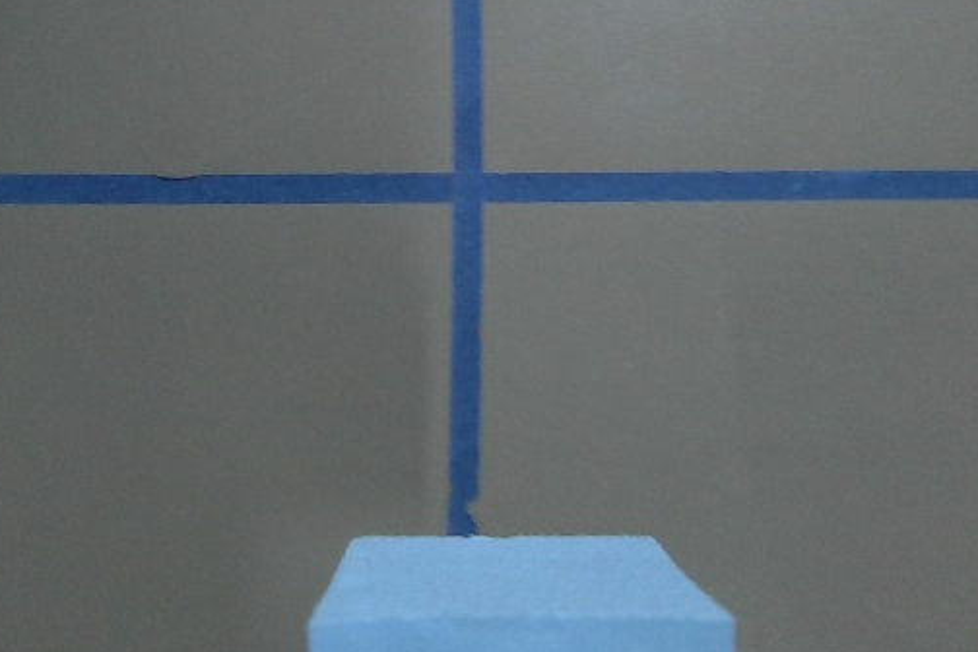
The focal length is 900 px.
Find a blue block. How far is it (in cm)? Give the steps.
Pixel: (528, 612)
Edge pixels: (315, 614), (728, 614)
Size in the image = 728 - 315 = 413 px
Real size ≈ 6.0 cm
Depth = focal length · real size / size in the image = 900 · 6.0 / 413 = 13.1 cm
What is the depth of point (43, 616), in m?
0.28
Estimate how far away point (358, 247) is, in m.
0.30
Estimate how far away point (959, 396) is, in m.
0.30
